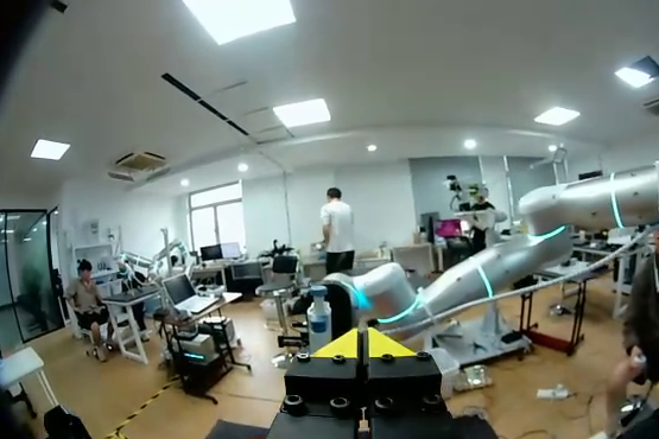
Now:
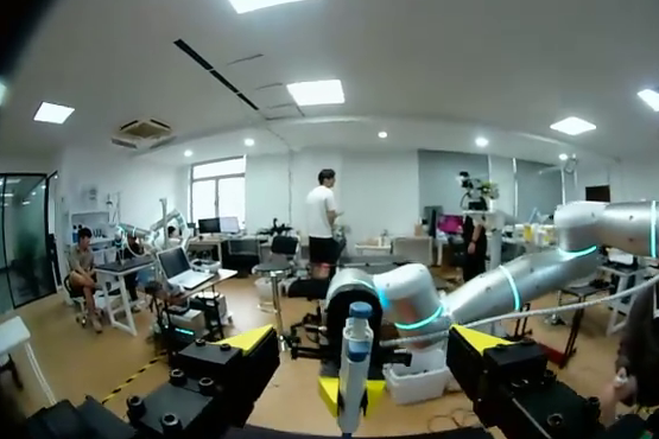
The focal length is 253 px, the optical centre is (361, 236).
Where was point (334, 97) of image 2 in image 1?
[320, 116]
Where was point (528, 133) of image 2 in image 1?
[514, 129]
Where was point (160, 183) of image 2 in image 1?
[160, 213]
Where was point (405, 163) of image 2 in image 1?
[398, 173]
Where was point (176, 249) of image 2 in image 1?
[180, 276]
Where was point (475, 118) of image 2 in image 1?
[460, 121]
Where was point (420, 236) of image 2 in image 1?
[420, 244]
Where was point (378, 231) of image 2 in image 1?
[377, 243]
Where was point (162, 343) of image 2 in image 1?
[173, 369]
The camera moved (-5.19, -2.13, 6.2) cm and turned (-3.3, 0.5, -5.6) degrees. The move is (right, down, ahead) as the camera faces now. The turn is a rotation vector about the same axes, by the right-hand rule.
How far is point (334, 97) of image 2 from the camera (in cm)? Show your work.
Match in image 1: (320, 116)
Lens distortion: too large to triangulate
Depth: about 263.8 cm
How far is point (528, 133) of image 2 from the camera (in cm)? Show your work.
Match in image 1: (514, 129)
Lens distortion: too large to triangulate
Depth: about 332.8 cm
